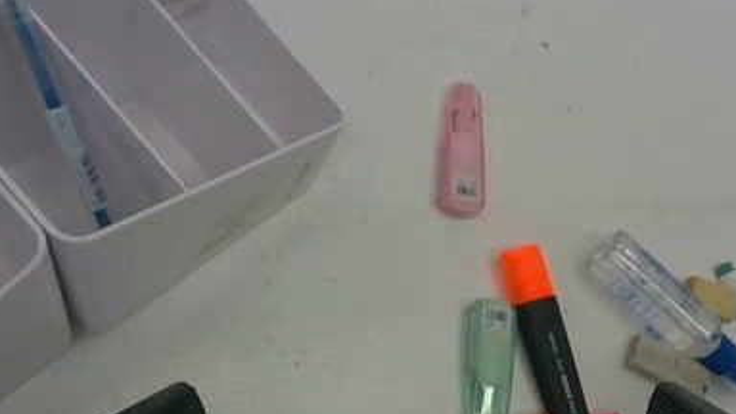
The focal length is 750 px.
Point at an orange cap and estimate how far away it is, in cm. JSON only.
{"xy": [528, 282], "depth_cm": 42.5}
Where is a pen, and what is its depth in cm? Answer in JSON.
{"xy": [16, 12], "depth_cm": 25.9}
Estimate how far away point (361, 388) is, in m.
0.390
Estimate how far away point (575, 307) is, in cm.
45.0
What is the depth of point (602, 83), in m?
0.505
